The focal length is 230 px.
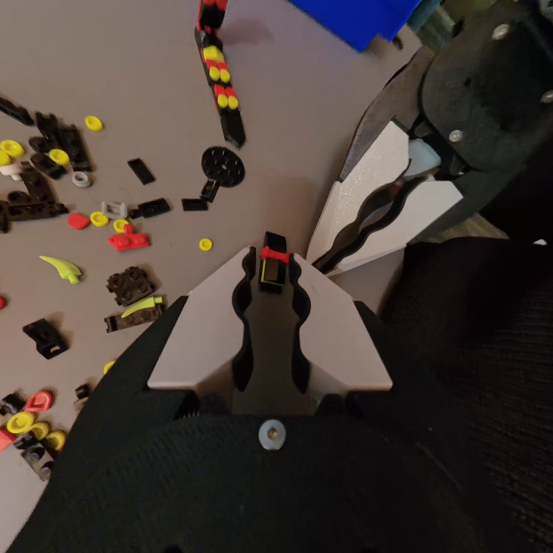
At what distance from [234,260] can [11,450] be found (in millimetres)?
124

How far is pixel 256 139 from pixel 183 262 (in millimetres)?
124

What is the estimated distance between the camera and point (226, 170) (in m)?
0.173

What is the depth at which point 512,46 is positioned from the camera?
111mm

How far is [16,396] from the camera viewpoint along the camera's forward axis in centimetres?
10.1

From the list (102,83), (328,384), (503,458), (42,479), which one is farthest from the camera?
(102,83)

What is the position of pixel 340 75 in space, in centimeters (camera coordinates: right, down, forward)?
(7.5, -23.6, 27.2)

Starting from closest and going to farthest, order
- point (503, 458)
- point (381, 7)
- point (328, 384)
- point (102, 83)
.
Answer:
point (328, 384)
point (503, 458)
point (102, 83)
point (381, 7)

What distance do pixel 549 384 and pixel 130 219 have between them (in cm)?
26.6

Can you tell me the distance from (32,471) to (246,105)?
26.4 cm

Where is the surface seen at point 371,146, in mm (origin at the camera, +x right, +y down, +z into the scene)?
(55, -75, 135)

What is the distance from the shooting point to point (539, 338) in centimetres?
15.1

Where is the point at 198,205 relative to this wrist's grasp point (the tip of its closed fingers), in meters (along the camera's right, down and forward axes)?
(-0.054, -0.034, 0.006)

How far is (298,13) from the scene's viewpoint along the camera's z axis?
26.1cm

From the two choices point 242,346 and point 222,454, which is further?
point 242,346

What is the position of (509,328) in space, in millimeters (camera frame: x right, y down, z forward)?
(165, 37, 164)

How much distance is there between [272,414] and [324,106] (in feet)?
0.955

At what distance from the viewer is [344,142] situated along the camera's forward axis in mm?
249

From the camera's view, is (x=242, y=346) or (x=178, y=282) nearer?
(x=242, y=346)

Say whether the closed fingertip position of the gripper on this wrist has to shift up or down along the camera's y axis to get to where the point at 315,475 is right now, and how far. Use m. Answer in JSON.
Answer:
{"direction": "down", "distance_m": 0.052}

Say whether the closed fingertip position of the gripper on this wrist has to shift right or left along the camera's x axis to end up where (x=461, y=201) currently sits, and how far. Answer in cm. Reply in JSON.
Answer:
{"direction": "right", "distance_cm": 11.3}

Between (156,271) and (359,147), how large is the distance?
0.462ft

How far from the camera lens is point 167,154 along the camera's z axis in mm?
158

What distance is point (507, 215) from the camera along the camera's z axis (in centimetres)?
27.5

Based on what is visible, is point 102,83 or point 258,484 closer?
point 258,484

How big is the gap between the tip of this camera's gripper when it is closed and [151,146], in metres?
0.110

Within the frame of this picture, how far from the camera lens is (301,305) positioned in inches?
4.16
